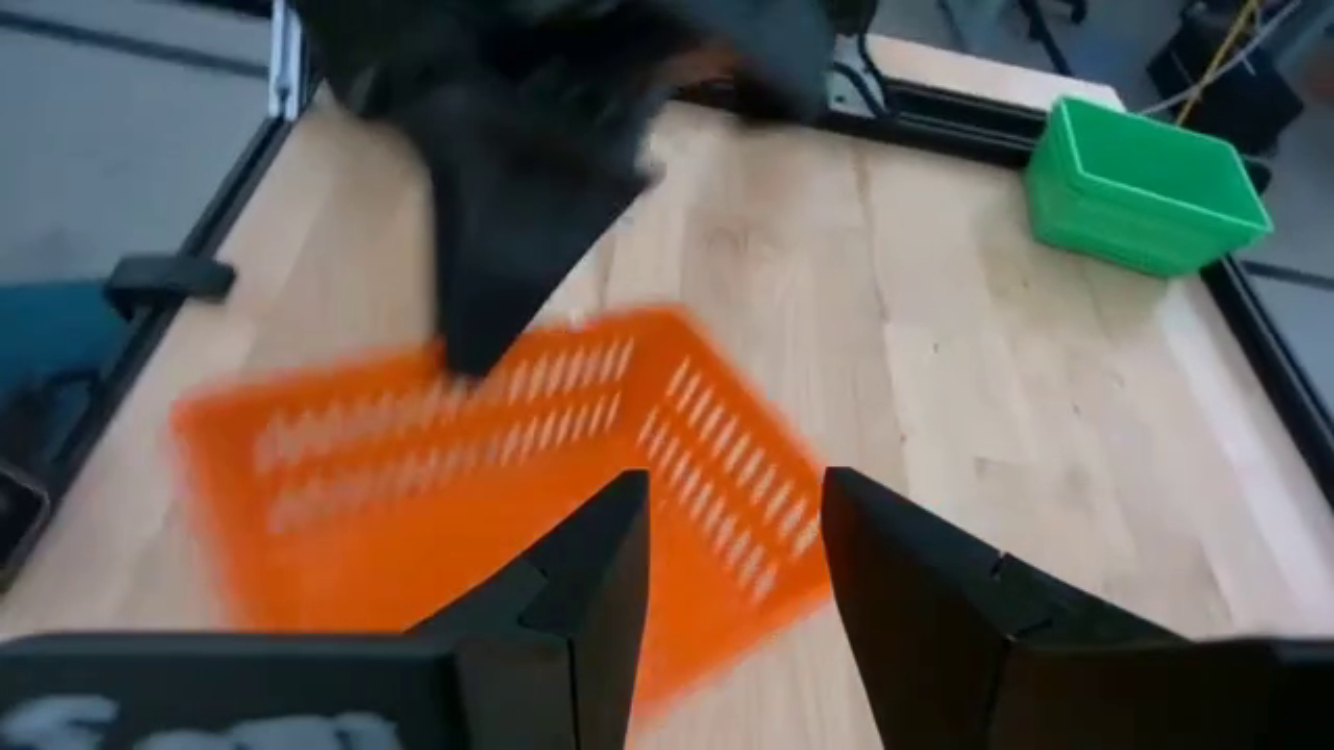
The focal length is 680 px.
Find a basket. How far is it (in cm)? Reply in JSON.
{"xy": [1132, 201], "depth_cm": 48.3}
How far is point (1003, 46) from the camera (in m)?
2.625
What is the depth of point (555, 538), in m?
0.078
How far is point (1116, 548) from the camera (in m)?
0.389
